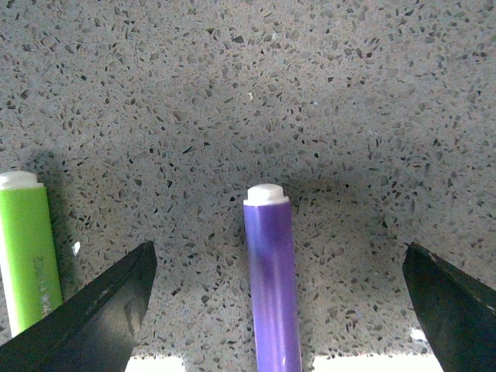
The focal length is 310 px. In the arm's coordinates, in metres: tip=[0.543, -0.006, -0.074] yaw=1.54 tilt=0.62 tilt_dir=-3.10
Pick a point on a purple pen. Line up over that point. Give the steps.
Purple pen: at (267, 208)
Spot straight below the gripper: (274, 255)
Gap right in the image ≈ -0.002 m
Gap up in the image ≈ 0.015 m
Image right, in the arm's axes = (cos(yaw), sin(yaw)) = (cos(1.54), sin(1.54)) = (0.031, 1.000)
Image up, in the arm's axes = (-sin(yaw), cos(yaw)) = (-1.000, 0.031)
Move = gap right × image right + gap up × image up = -0.002 × (0.031, 1.000) + 0.015 × (-1.000, 0.031) = (-0.015, -0.002) m
New position = tip + move = (0.543, -0.006) + (-0.015, -0.002) = (0.528, -0.008) m
Distance to move = √((-0.015)² + (-0.002)²) = 0.015 m
Lined up before the move (within 0.02 m)? 0.015 < 0.02, so yes
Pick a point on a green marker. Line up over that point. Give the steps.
Green marker: at (28, 263)
Spot straight below the gripper: (274, 255)
Gap right in the image ≈ -0.084 m
Gap up in the image ≈ -0.005 m
Image right, in the arm's axes = (cos(yaw), sin(yaw)) = (cos(1.54), sin(1.54)) = (0.031, 1.000)
Image up, in the arm's axes = (-sin(yaw), cos(yaw)) = (-1.000, 0.031)
Move = gap right × image right + gap up × image up = -0.084 × (0.031, 1.000) + (-0.005) × (-1.000, 0.031) = (0.002, -0.084) m
New position = tip + move = (0.543, -0.006) + (0.002, -0.084) = (0.545, -0.090) m
Distance to move = √(0.002² + (-0.084)²) = 0.084 m
Lined up before the move (within 0.02 m)? 0.084 ≥ 0.02, so no
